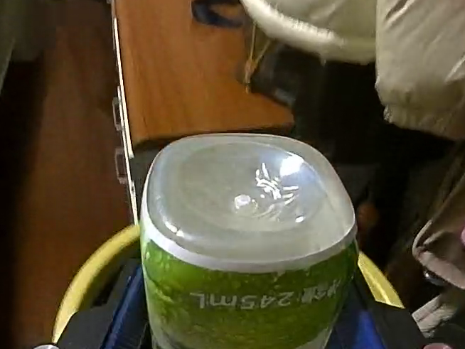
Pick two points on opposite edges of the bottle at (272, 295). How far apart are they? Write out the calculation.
True size ≈ 4.6 cm
Opposite edges: (147, 304), (346, 291)
Size in pixels = √((346 − 147)² + (304 − 291)²) = 199 px
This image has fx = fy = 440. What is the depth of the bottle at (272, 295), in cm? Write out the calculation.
Depth = focal length × true size ÷ size in pixels = 440 × 4.6 ÷ 199 = 10.2 cm
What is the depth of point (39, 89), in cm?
178.7
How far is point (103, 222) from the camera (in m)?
1.267
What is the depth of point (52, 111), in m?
1.665
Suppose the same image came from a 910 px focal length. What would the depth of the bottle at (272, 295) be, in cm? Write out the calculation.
Depth = focal length × true size ÷ size in pixels = 910 × 4.6 ÷ 199 = 21.0 cm
